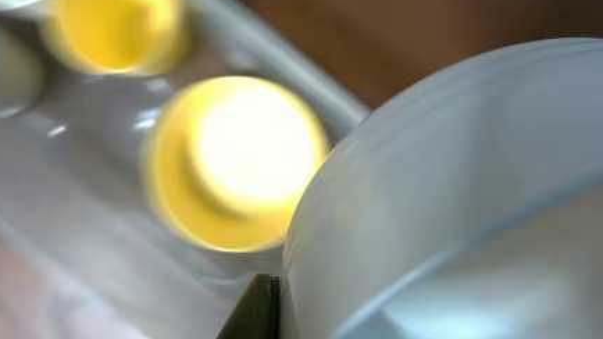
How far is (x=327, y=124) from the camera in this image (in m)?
0.356

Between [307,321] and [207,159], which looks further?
[207,159]

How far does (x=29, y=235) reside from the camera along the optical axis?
13.92 inches

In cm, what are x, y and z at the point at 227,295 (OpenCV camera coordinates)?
(-5.9, 9.9, 36.1)

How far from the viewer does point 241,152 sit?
33.2 centimetres

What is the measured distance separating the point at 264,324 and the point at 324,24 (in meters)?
0.315

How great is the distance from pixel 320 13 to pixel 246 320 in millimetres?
318

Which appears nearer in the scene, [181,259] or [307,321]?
[307,321]

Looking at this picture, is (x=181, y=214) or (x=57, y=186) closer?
(x=181, y=214)

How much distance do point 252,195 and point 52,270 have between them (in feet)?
0.579

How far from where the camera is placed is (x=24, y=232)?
1.159 feet

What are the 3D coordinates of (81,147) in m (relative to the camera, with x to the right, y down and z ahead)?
(-0.177, -0.017, 0.351)

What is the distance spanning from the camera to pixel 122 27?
0.997 ft

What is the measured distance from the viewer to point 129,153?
0.352 m

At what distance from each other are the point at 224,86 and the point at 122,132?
0.113 meters

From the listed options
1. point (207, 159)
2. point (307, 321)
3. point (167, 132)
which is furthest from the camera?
point (207, 159)

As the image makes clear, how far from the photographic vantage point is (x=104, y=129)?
0.351 m

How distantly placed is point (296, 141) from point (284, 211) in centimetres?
5.3

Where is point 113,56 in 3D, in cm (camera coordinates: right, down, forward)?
(-12.3, -7.4, 28.3)

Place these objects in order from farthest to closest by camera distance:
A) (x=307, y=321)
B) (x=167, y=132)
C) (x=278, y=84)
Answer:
1. (x=278, y=84)
2. (x=167, y=132)
3. (x=307, y=321)

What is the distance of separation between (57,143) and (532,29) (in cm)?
38.9

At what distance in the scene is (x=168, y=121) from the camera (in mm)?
301

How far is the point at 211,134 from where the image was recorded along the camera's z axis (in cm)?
32.7
